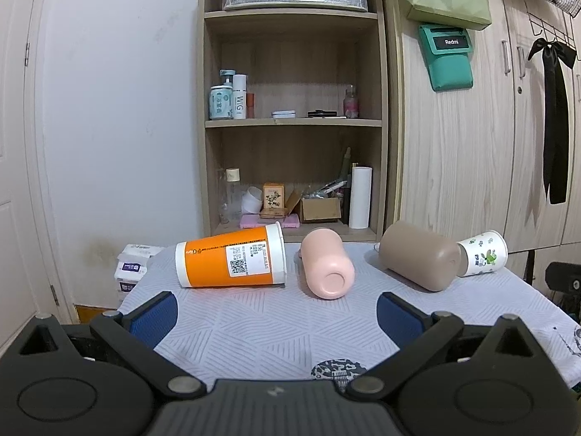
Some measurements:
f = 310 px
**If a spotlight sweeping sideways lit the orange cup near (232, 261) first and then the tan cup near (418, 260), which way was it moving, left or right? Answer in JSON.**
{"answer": "right"}

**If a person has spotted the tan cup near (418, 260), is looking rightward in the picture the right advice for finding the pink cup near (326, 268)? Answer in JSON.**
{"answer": "no"}

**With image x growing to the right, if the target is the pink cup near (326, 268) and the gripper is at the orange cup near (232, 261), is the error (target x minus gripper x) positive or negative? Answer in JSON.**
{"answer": "positive"}

